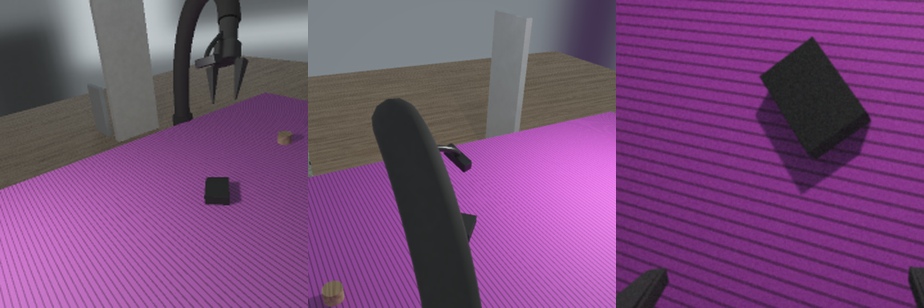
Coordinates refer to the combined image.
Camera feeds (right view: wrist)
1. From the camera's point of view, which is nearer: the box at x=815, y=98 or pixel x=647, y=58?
the box at x=815, y=98
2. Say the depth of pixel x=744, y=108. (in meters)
0.378 m
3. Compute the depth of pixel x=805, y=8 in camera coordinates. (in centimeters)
37.2 cm
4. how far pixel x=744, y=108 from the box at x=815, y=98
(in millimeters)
91 mm
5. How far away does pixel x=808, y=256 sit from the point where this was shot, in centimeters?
31.6 cm
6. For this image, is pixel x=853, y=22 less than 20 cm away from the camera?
no
